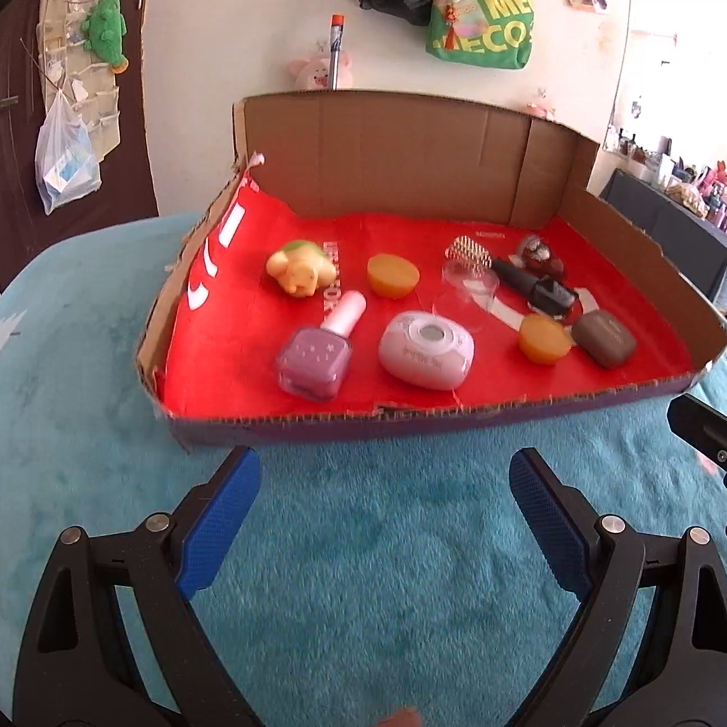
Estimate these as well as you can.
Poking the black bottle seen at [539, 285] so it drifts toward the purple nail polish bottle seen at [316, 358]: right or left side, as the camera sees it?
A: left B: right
B: right
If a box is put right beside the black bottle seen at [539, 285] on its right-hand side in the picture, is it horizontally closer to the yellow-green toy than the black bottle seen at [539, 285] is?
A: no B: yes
A: no
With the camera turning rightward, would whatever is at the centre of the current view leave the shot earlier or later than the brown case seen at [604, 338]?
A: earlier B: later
A: earlier
